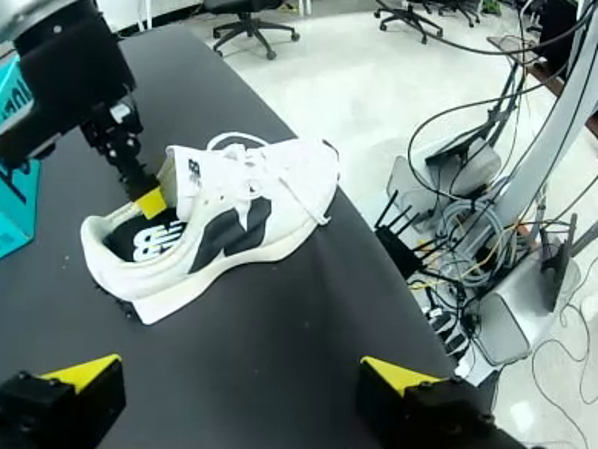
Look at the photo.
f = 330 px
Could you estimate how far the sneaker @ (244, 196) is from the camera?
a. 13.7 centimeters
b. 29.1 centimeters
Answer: b.
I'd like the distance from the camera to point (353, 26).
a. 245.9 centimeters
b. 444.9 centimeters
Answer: a.
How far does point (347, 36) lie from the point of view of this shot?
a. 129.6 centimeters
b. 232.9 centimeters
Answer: b.
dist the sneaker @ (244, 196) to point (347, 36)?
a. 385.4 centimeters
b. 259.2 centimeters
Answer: b.
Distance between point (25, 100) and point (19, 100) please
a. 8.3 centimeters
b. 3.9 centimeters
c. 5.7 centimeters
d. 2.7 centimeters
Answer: d.
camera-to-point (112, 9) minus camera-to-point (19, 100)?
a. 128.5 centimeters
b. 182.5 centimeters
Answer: b.
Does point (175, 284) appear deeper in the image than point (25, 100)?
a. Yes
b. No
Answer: b.
